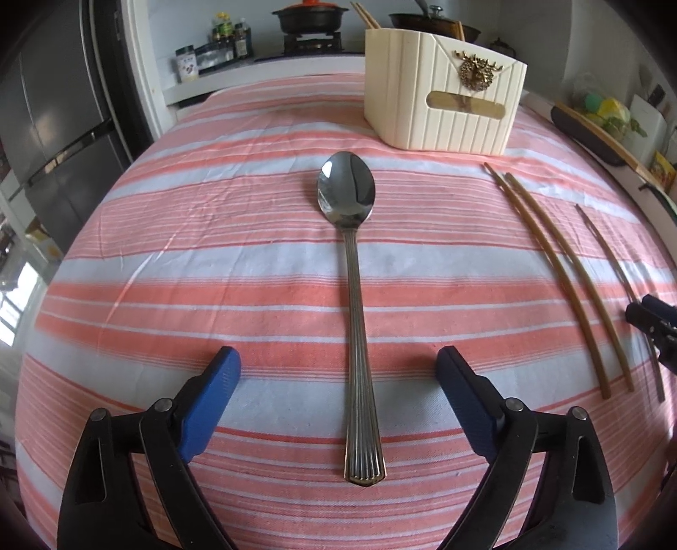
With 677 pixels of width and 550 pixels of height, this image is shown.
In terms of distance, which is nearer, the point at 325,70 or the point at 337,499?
the point at 337,499

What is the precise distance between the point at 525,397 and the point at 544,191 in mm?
226

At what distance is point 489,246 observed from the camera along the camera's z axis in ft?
0.50

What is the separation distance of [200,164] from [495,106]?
12.06 inches

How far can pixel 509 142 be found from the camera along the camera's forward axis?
10.35 inches

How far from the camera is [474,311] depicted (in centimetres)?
12.4

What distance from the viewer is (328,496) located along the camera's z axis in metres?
0.08

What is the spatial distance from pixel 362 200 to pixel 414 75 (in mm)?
134

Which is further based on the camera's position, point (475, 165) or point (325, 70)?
point (325, 70)

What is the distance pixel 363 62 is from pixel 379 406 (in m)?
0.67

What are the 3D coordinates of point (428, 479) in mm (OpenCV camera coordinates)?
(37, 80, 78)

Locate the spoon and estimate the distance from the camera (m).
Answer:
(355, 296), 0.131 m

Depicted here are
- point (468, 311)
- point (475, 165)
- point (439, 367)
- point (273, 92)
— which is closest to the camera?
point (439, 367)

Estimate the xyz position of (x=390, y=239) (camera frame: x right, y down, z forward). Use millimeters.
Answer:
(33, -24, 155)

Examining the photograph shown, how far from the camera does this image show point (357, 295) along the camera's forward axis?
5.18 inches

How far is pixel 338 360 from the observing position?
112 mm

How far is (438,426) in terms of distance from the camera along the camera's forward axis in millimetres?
92

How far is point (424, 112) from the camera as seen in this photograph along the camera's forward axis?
0.20m
